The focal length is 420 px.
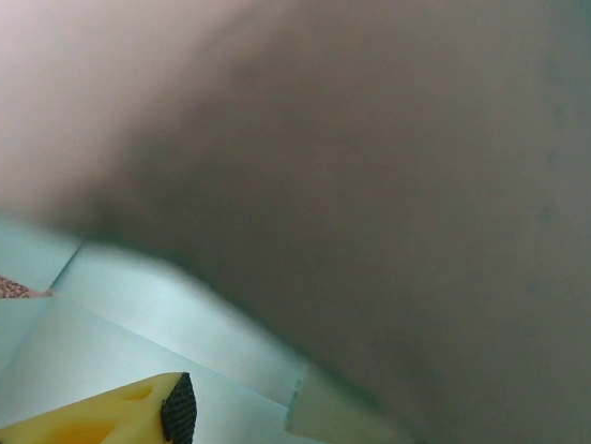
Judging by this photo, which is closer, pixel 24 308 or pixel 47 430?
pixel 47 430

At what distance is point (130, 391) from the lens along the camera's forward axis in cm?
7.9

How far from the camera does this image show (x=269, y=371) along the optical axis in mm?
120

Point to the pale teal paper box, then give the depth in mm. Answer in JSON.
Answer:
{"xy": [112, 328], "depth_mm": 148}

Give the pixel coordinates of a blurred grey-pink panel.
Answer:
(380, 135)

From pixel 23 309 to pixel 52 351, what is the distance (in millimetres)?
28

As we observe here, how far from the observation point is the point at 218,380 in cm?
12.6

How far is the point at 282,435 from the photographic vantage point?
0.11 meters

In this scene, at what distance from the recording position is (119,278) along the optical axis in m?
0.16

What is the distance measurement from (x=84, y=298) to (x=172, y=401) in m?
0.10

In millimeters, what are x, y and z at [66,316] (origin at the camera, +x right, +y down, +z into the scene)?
(-87, 36, 157)

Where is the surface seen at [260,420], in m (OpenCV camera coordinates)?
(-0.010, 0.056, 0.116)

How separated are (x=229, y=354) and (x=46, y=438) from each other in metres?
0.07

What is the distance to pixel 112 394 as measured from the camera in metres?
0.08

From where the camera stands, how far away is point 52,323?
0.16 m

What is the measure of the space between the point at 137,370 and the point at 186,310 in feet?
0.08

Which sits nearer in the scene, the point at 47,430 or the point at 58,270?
the point at 47,430

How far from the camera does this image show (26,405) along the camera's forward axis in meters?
0.14
